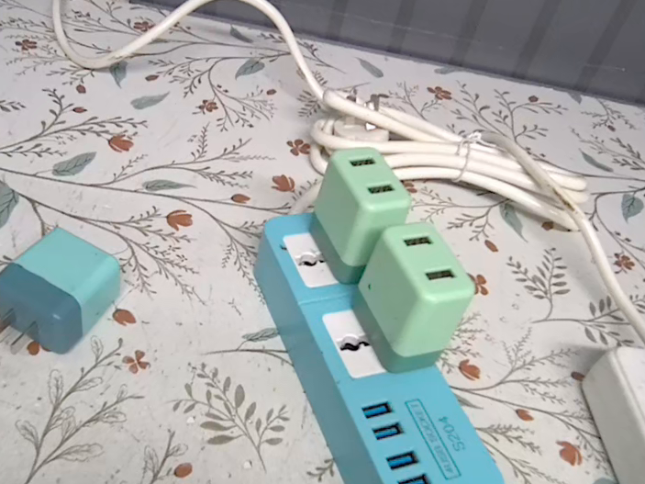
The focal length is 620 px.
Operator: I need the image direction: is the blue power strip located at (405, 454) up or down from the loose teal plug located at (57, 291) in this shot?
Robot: Down
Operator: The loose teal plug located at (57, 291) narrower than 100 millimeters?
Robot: Yep
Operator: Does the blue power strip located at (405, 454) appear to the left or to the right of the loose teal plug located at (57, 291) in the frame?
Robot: Right
